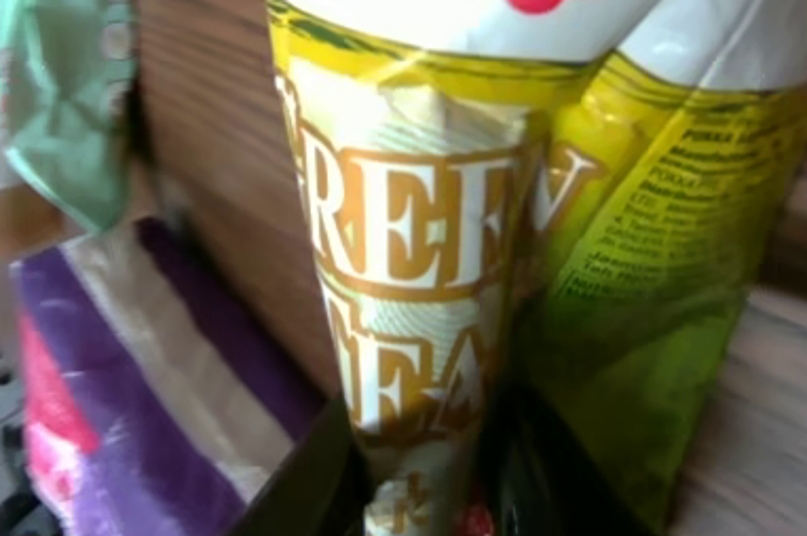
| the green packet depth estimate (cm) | 18.4 |
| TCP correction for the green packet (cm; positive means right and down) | (-10.6, -3.1) |
